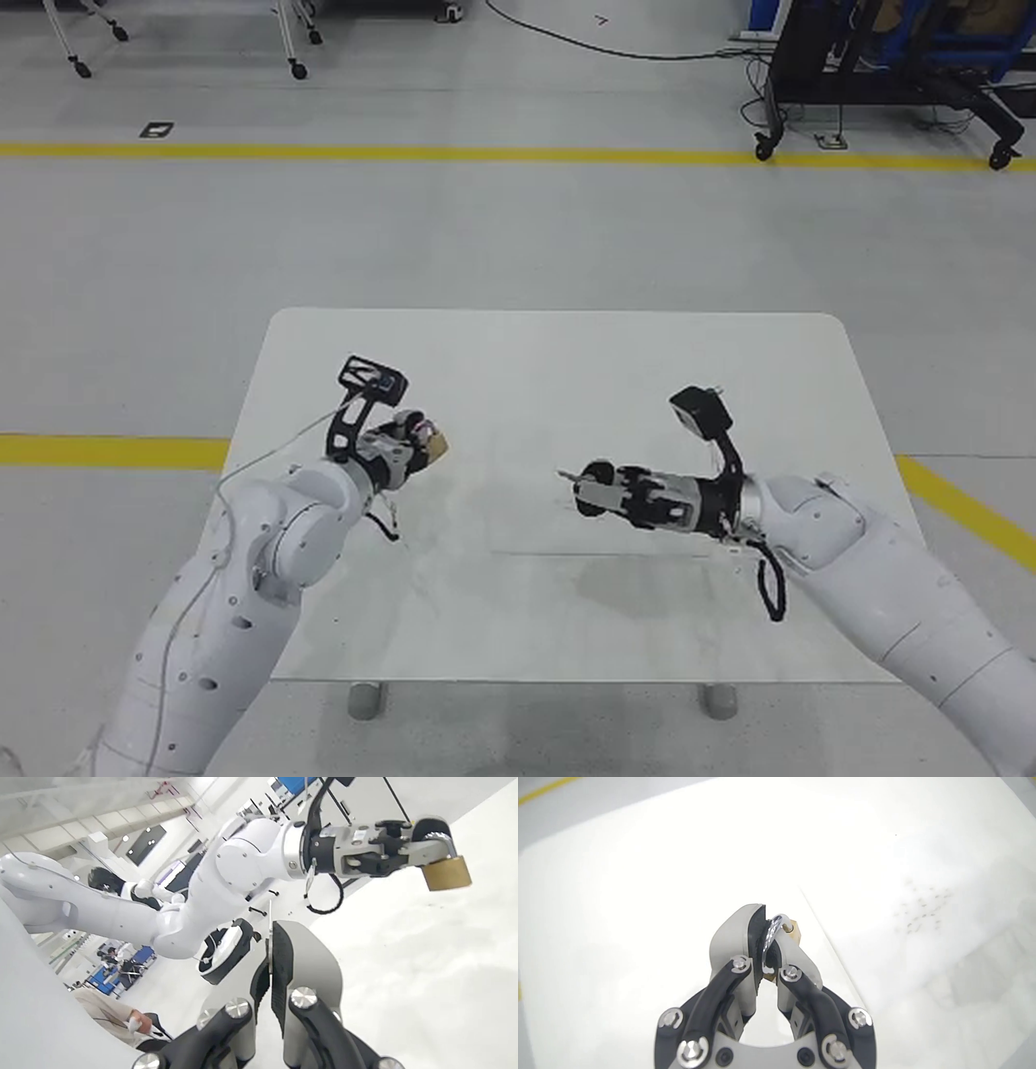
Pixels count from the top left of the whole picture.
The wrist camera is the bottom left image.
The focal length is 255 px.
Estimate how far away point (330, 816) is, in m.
1.92
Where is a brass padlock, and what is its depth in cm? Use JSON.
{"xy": [448, 874], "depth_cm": 26.2}
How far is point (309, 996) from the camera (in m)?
0.09
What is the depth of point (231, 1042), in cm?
7.9
